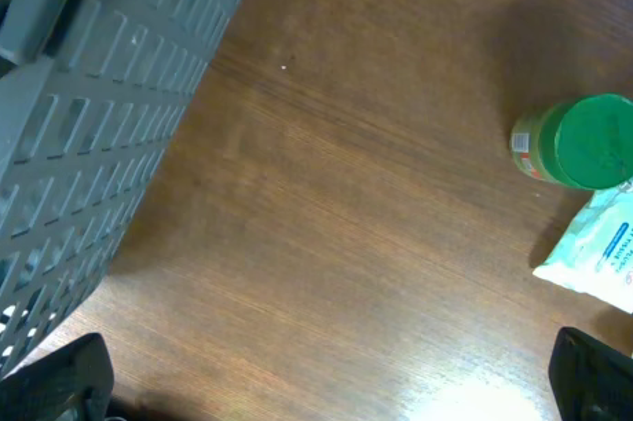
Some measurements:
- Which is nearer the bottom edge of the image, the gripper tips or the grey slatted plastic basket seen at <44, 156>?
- the gripper tips
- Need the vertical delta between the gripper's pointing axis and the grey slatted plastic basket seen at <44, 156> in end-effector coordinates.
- 0.012 m up
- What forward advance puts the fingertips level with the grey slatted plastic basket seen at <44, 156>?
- around 0.088 m
